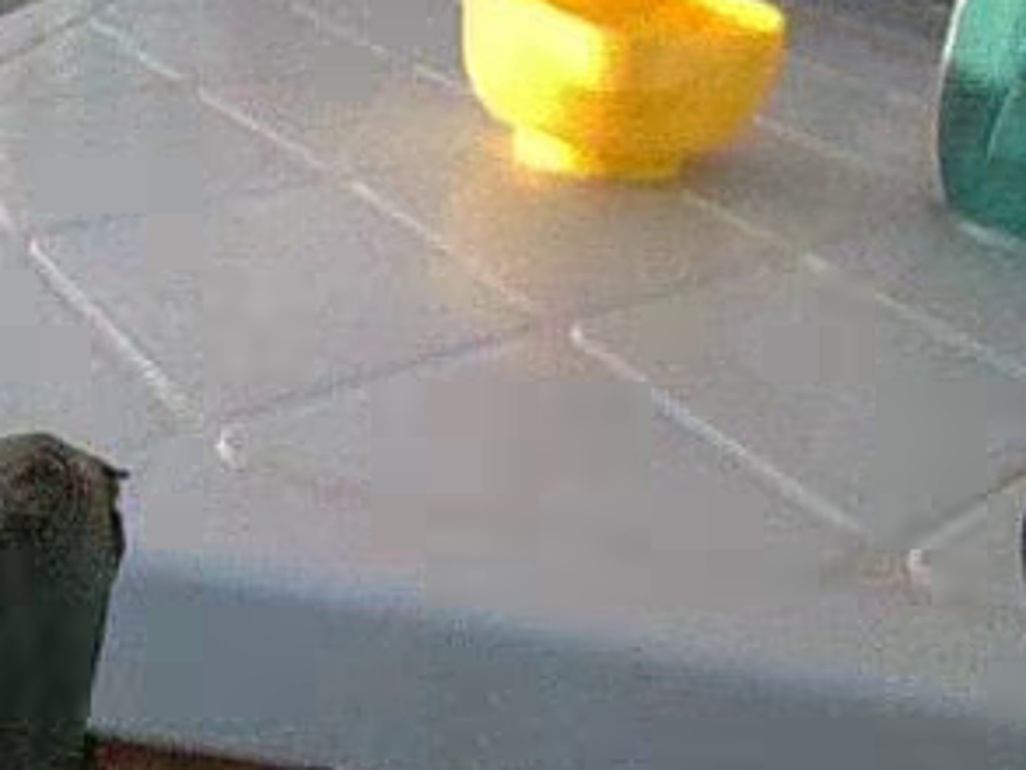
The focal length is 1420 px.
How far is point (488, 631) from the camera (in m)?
0.240
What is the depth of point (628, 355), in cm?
34.5
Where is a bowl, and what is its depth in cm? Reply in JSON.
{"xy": [614, 54], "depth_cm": 40.8}
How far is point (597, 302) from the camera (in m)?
0.372
